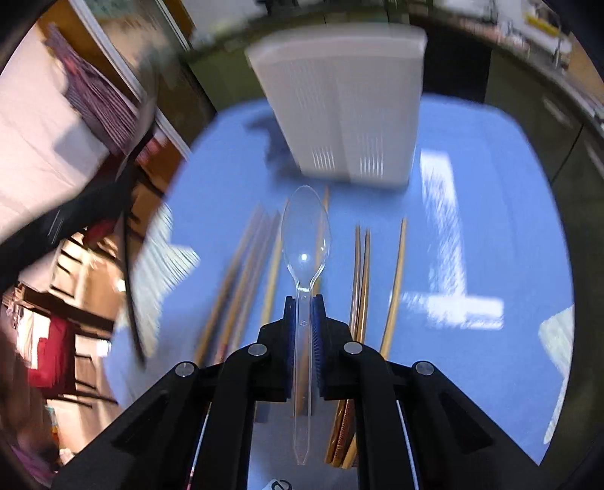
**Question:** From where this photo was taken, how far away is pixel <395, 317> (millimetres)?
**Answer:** 181 mm.

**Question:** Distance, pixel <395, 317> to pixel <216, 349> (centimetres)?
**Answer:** 17.4 cm.

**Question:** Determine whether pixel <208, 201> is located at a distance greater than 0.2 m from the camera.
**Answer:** Yes.

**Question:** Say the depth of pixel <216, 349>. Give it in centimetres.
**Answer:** 20.9 cm.

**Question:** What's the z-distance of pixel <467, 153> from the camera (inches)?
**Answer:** 9.0 in.

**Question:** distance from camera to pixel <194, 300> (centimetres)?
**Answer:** 24.1 cm.

